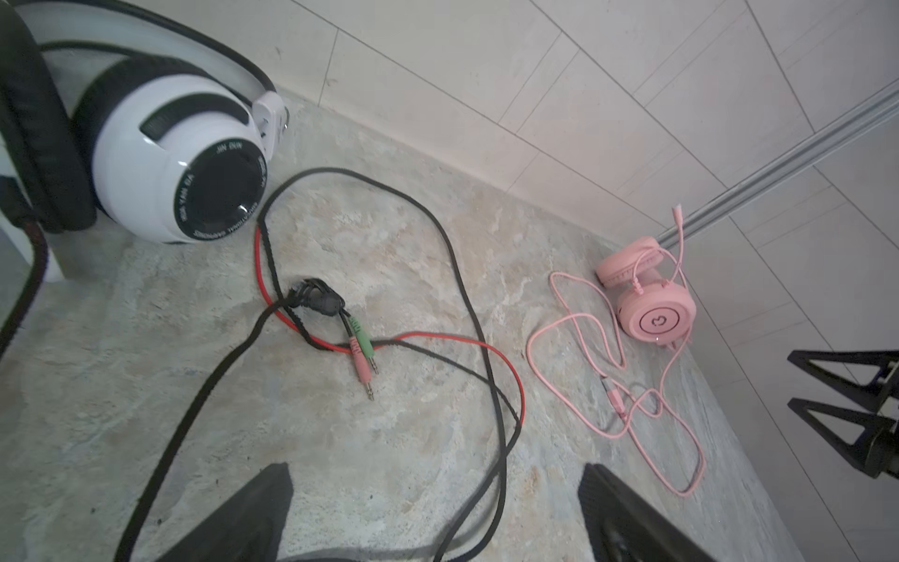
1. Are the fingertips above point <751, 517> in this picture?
Yes.
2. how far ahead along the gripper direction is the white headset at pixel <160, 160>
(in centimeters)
11.1 centimeters.
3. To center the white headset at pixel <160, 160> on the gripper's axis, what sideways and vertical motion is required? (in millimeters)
Left 135 millimeters; up 75 millimeters.
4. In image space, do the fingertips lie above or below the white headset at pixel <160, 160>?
Below.
